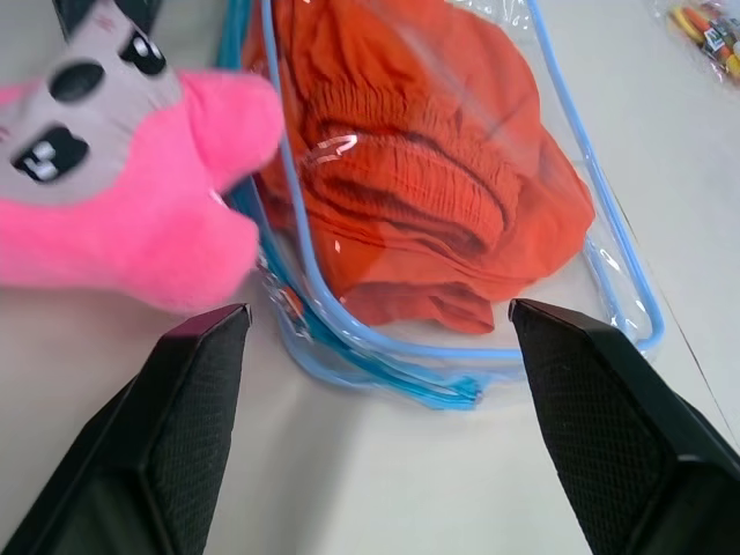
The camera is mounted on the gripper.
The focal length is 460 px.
Q1. Say whether pixel (541, 379) sits closer to the lens than the cloth at (416, 174) does. Answer yes or no.
A1. Yes

Q2. Any idea how far the cloth at (416, 174) is from pixel (131, 148)? Answer in cm.
A2. Around 10.2 cm

Q3. Pixel (131, 148) and pixel (392, 254): which of them is farther from the lens?
A3. Pixel (392, 254)

